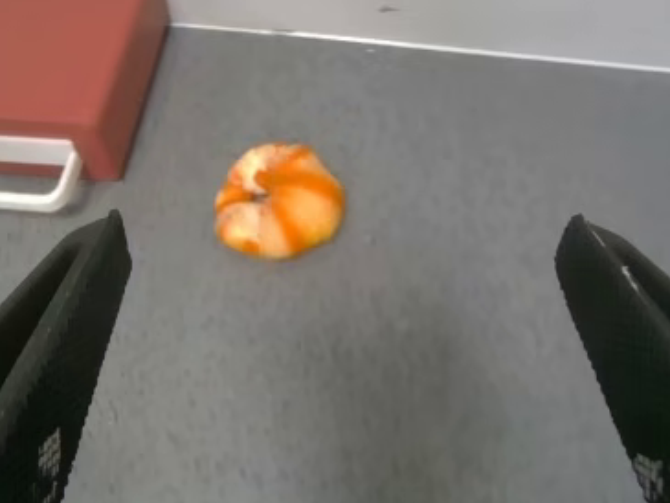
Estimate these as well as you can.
In camera coordinates, the drawer at pixel column 22, row 54 has a depth of 49.3 cm.
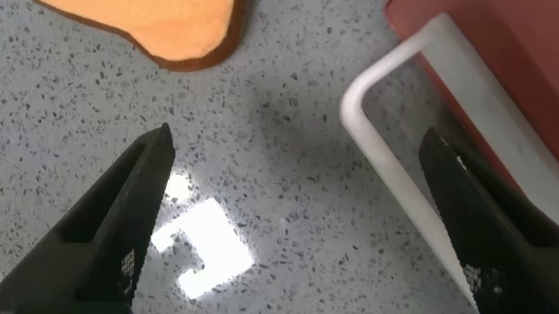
In camera coordinates, the white handle at pixel column 389, row 169 has a depth of 14.9 cm.
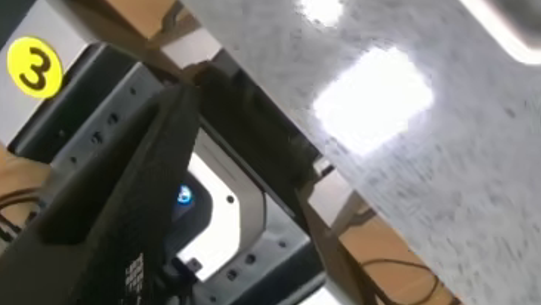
In camera coordinates, the spot at column 80, row 197 has a depth of 9.3 cm.
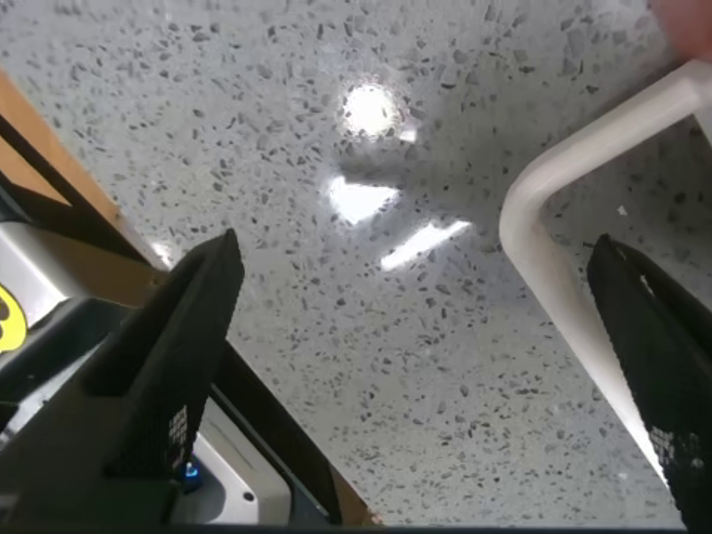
In camera coordinates, the white handle at pixel column 592, row 147 has a depth of 10.1 cm.
